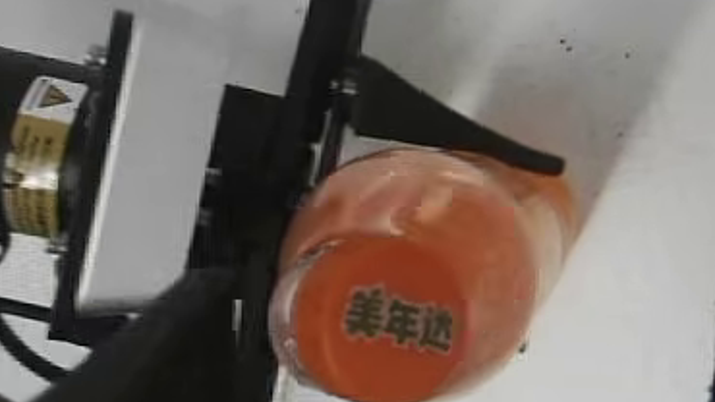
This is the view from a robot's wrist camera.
[request] gripper needs to line up with the label — move left or right?
[reply] left
[request] To put the orange cap located at x=377, y=310 where the label is, should it go right or left in the photo?
[reply] left
[request] To get the label onto the orange cap located at x=377, y=310, is the required image direction down or up?
[reply] down
[request] With the bottle as the fixed target, is the label moved down or up in the image?
[reply] down
[request] In this image, would the label be right or left of the bottle?
[reply] left
[request] Would carrying the bottle to the label move it farther from the camera or closer to the camera?
[reply] farther
[request] Moving the gripper 2 centimetres ahead, are its fingertips carried past the orange cap located at x=377, y=310? Write 1 for yes and 0 for no.
[reply] 0
